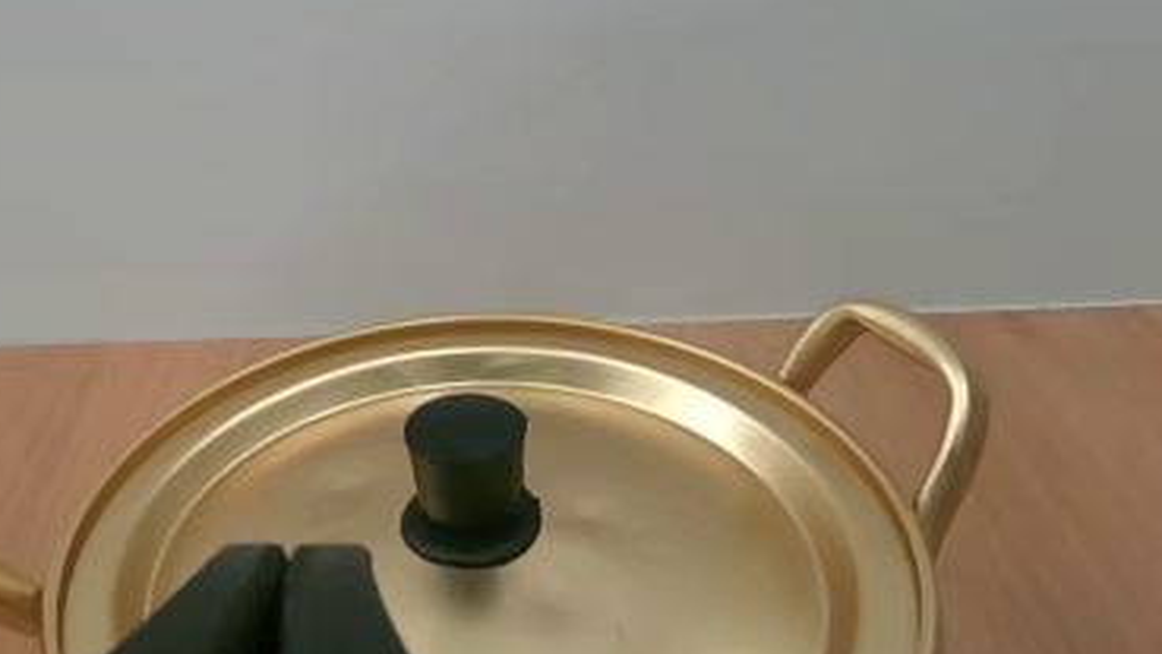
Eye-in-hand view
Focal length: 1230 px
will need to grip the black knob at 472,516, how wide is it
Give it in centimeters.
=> 2.0 cm
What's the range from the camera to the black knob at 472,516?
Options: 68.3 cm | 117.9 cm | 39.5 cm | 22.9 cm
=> 22.9 cm
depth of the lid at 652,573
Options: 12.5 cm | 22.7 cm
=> 22.7 cm
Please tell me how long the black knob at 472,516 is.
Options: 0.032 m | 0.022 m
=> 0.032 m
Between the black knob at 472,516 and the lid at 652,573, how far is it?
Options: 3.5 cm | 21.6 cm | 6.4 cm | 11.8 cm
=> 3.5 cm
